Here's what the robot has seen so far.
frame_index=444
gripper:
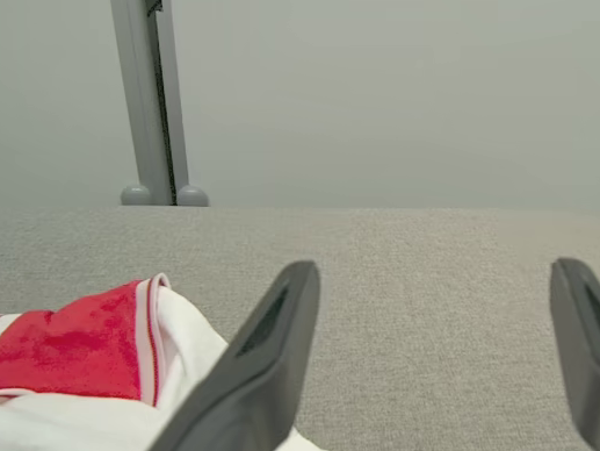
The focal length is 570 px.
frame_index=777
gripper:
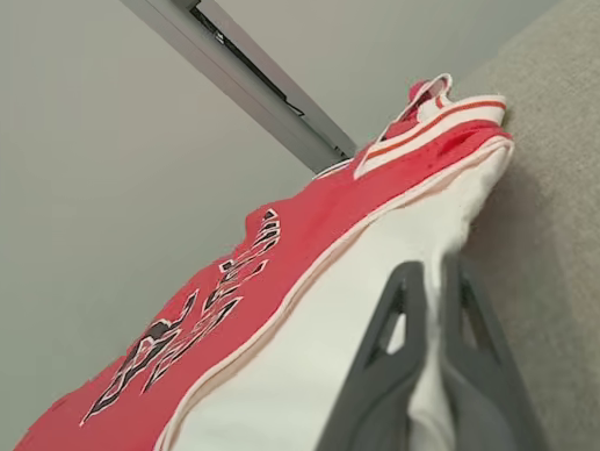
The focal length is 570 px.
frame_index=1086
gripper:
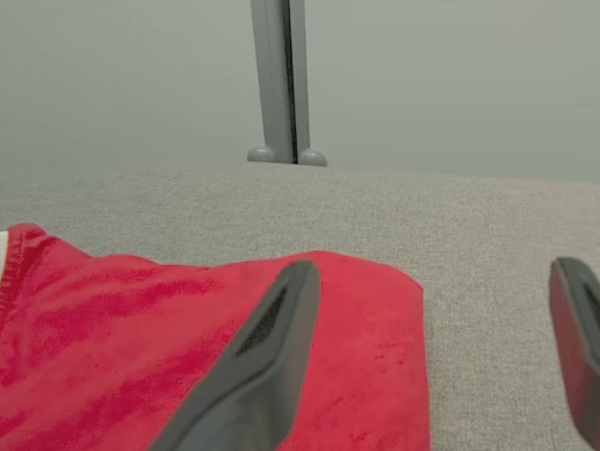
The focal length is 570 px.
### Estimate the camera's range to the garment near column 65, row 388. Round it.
About 9 in.

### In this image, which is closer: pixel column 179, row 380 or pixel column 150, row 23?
Pixel column 179, row 380.

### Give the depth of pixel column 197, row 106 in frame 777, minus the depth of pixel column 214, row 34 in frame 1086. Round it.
-8 in.

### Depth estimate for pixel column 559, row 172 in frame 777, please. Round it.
About 7 in.

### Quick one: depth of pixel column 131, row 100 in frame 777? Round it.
About 23 in.

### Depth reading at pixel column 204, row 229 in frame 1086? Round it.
About 15 in.

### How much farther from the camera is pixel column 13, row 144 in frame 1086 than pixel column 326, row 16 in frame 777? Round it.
16 in.

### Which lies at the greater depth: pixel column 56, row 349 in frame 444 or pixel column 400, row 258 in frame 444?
Pixel column 400, row 258 in frame 444.

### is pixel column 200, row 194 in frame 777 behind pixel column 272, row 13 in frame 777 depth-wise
Yes.

